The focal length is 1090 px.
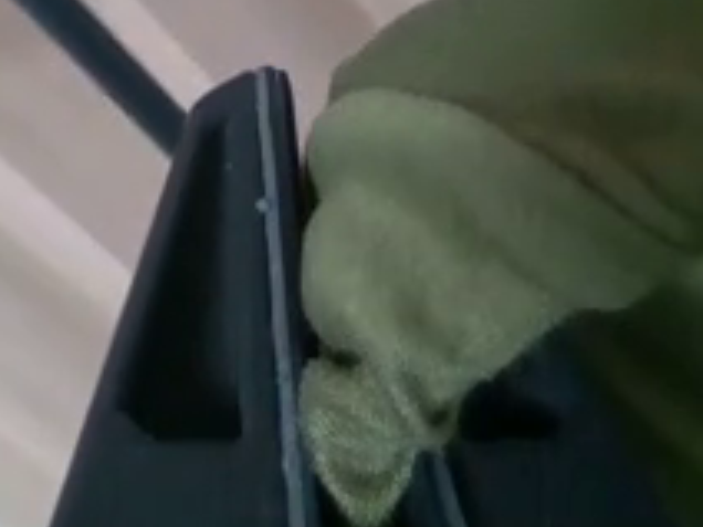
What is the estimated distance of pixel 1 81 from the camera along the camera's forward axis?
0.629 m

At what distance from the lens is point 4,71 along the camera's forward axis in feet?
2.043

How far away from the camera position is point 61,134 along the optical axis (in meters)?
0.671

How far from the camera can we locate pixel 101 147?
0.684 m

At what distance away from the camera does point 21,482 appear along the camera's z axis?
977 mm

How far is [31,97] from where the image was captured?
63.9 centimetres

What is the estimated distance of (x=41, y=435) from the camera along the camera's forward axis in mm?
921
